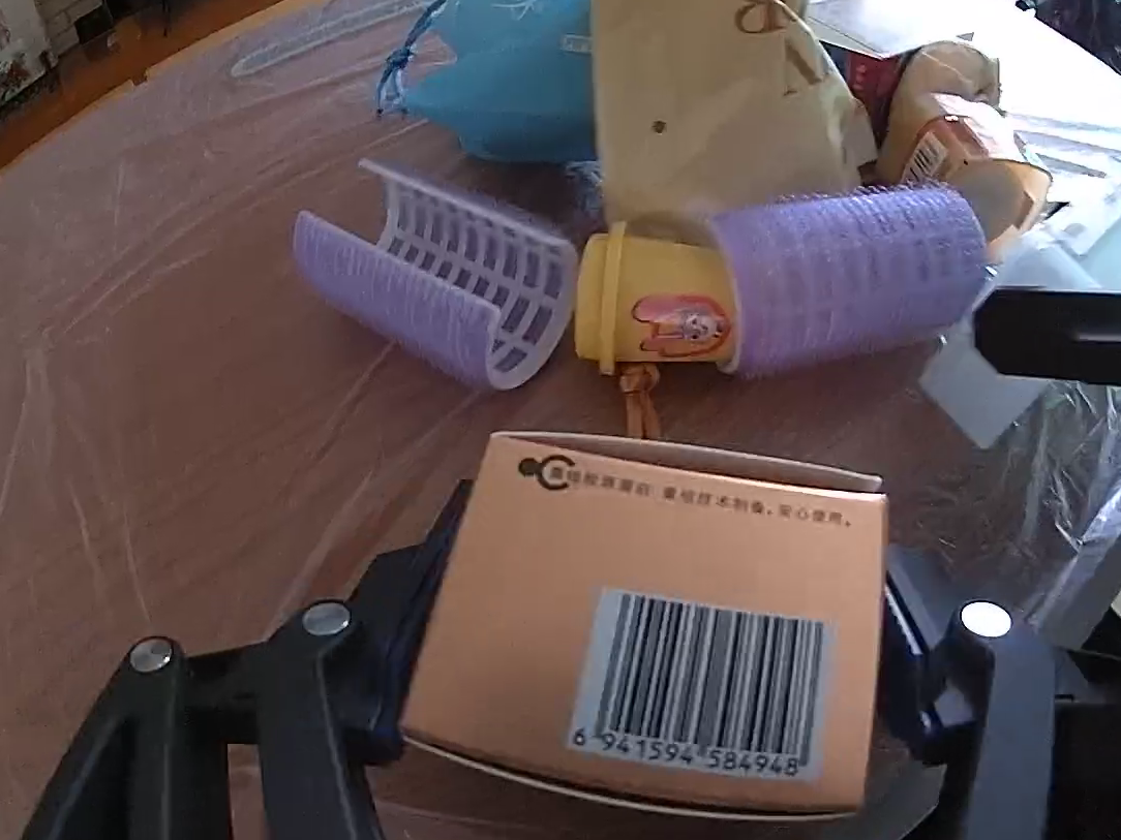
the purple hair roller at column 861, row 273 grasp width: 3.8 centimetres.
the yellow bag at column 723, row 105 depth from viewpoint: 14.0 centimetres.
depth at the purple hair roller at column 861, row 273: 13.8 centimetres.
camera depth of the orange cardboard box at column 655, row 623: 7.7 centimetres.
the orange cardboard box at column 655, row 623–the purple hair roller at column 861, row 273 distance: 9.4 centimetres.
